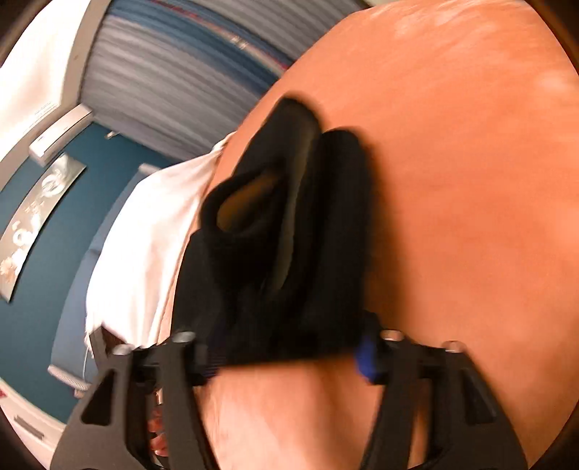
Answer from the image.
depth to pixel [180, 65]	4.6 feet
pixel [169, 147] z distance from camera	7.0 feet
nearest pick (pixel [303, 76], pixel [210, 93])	pixel [303, 76]
